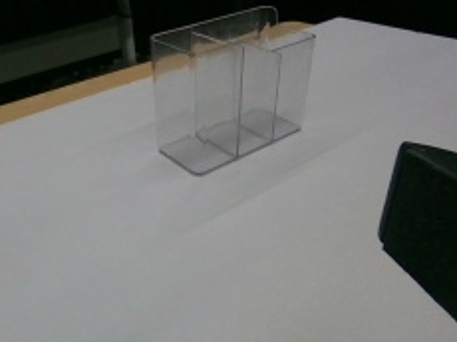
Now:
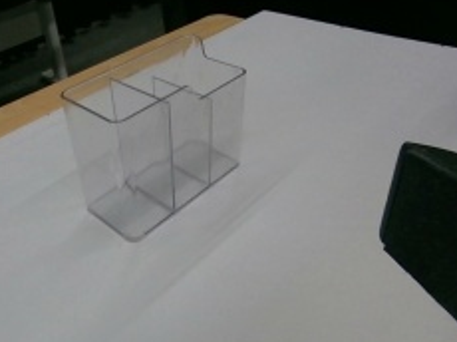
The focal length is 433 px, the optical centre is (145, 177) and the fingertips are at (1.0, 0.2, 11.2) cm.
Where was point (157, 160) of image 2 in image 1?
[226, 120]
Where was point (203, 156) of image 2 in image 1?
[268, 120]
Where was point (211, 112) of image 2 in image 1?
[279, 70]
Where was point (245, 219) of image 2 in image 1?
[302, 172]
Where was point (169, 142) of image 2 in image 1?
[239, 106]
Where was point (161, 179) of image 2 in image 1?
[228, 134]
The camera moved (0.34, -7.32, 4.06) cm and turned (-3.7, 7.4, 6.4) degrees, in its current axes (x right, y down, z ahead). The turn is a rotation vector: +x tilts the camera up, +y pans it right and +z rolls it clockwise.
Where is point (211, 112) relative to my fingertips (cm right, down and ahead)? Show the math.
Same point in image 1: (279, 70)
Lens distortion: small
With the camera's turn undone = (279, 70) rotated by (3.7, -7.4, -6.4) degrees = (208, 32)
Disparity in y = 32 − 112 = -80 px
Pixels from centre = 32 − 177 = -145 px
Depth = (focal length × move down − pixels from centre × move ahead) / disparity = (433 × (-7.32) − (-145) × 4.06) / (-80) = (-3169.56 − (-588.7)) / (-80) = -2580.86 / (-80) = 32.3 cm
Right of the camera = (x − centre x) × depth / focal length = (211 − 145) × 32.3 / 433 = 4.9 cm
Down from the camera = (y − centre y) × depth / focal length = (112 − 177) × 32.3 / 433 = -4.8 cm
From the fingertips = (right, down, depth) − fingertips = (4.9, -4.8, 32.3) − (1.0, 0.2, 11.2) = (3.9, -5.0, 21.1) cm
If I closed now, would that point be between the fingertips? no
